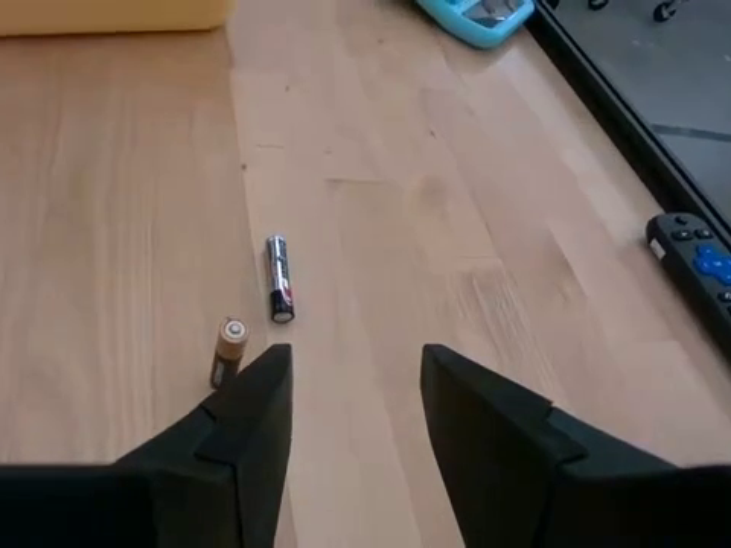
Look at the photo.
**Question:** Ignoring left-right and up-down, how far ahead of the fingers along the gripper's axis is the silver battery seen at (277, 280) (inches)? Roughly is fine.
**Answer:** 4 inches

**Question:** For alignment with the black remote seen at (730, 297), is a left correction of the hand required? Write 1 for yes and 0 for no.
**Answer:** 0

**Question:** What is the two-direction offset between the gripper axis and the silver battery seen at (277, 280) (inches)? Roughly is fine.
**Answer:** left: 1 inch and down: 1 inch

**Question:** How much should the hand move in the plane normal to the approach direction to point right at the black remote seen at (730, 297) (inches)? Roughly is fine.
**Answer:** right: 9 inches, then down: 2 inches

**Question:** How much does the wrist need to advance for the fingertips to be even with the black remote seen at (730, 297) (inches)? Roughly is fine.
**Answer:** 6 inches

